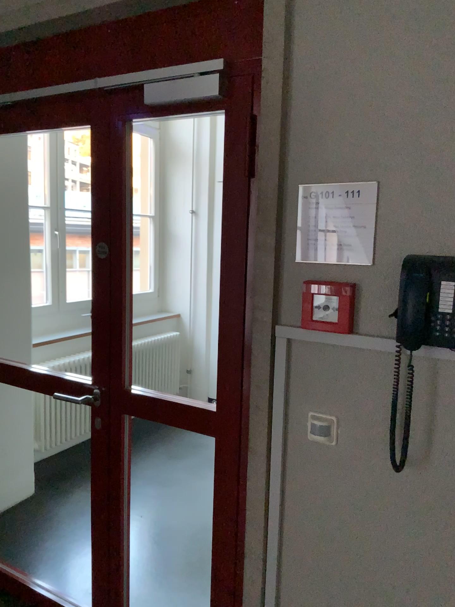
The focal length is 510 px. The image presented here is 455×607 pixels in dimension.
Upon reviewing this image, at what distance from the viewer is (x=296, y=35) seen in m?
1.36

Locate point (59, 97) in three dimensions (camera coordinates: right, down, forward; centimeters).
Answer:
(-62, -74, 187)

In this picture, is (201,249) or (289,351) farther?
(201,249)

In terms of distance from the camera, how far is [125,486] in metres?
1.92

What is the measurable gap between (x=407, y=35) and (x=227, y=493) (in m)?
1.42

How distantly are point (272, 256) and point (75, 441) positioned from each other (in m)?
2.87

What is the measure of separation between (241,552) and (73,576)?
4.00ft

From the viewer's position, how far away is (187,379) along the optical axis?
489 centimetres

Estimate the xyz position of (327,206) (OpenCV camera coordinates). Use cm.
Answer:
(27, -24, 136)

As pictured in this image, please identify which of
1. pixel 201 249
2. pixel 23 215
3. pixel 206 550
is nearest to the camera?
pixel 206 550

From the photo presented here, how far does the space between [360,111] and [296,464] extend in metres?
0.99

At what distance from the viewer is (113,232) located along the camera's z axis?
180 cm

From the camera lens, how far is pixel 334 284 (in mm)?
1355

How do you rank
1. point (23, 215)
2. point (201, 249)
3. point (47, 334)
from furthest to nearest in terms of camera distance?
point (201, 249) → point (47, 334) → point (23, 215)

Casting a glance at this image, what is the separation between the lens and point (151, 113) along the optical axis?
1.65 metres

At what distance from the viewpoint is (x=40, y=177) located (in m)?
3.74

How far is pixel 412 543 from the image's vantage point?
1326mm

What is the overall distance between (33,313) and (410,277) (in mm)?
3036

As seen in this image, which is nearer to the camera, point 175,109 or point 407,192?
point 407,192

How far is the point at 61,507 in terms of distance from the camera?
3020mm

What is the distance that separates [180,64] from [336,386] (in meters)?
1.09

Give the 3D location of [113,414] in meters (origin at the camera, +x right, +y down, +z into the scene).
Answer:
(-0.42, 0.44, 1.88)

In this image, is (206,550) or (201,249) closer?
(206,550)
